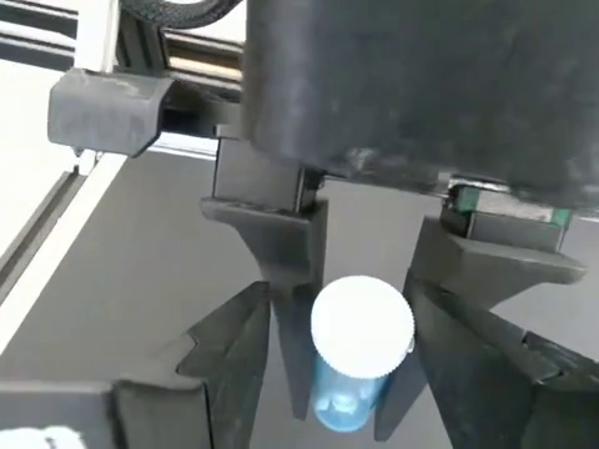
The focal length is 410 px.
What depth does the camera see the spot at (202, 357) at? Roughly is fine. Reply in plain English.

The spot at (202, 357) lies at roughly 6 centimeters from the camera.

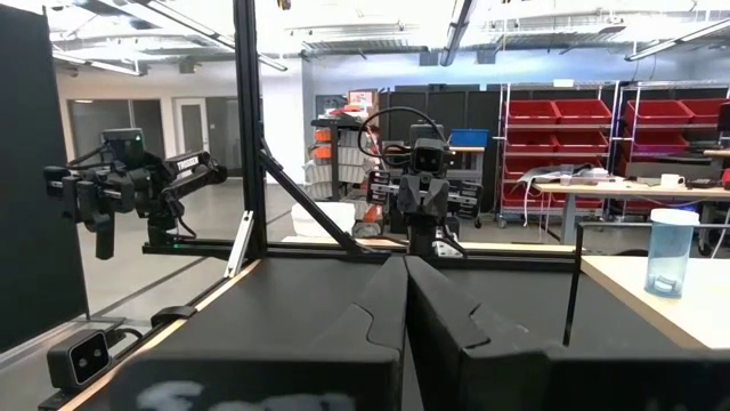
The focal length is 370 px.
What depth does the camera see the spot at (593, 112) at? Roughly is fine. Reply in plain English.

The spot at (593, 112) lies at roughly 415 centimeters from the camera.

